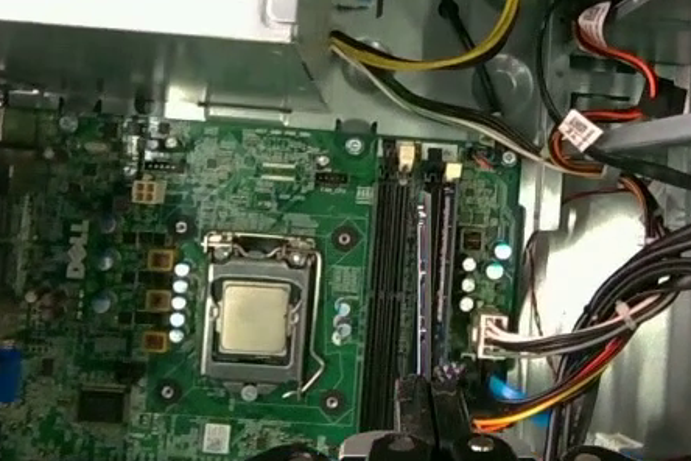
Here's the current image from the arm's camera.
Query: Could you tell me whether the square silver processor at x=254, y=309 would fit into a gap 5 centimetres wide? Return a boolean.
Result: true
Query: How far from the camera would you say the square silver processor at x=254, y=309 is, in cm?
Result: 27.9
